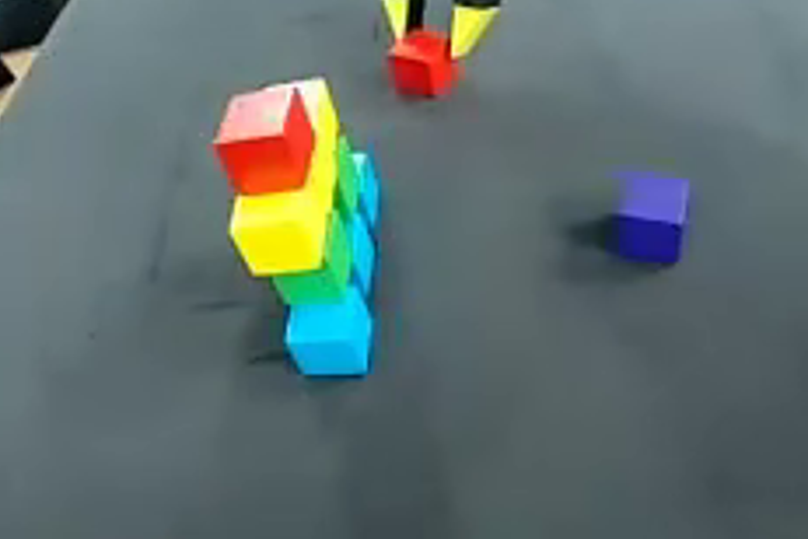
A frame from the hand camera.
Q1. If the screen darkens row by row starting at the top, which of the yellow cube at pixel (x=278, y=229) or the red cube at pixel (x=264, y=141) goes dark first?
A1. the red cube

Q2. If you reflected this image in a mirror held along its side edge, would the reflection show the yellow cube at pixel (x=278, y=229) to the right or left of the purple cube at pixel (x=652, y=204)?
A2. right

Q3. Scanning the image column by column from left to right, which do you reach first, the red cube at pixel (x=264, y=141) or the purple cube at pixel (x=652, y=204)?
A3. the red cube

